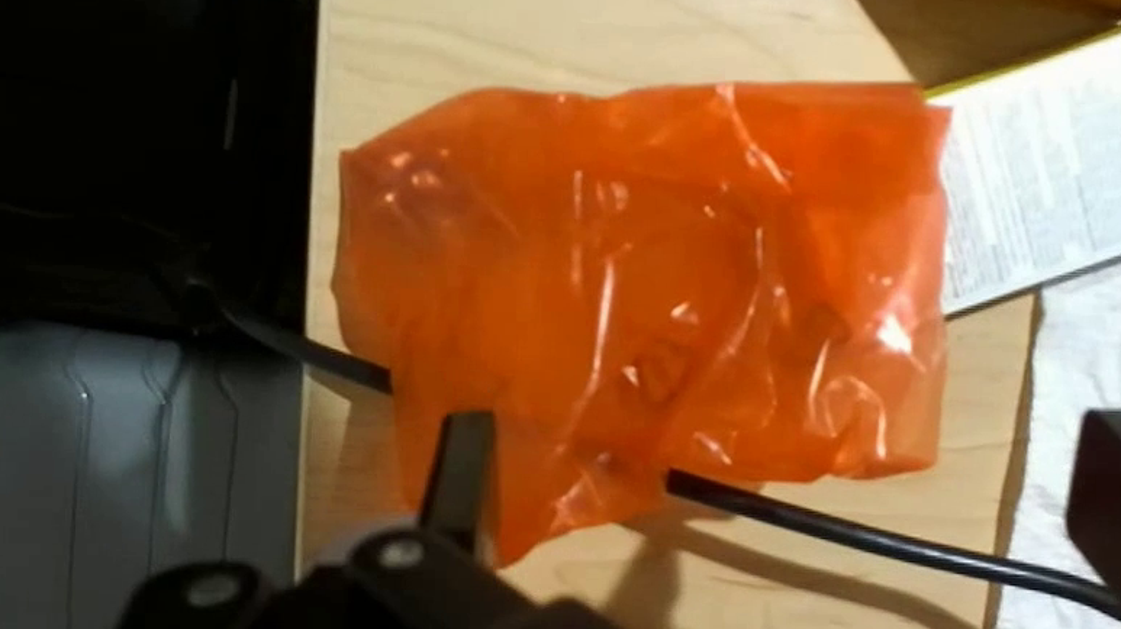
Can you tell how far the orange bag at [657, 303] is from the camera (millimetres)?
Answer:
232
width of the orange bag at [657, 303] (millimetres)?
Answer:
97
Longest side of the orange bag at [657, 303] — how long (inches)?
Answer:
5.8
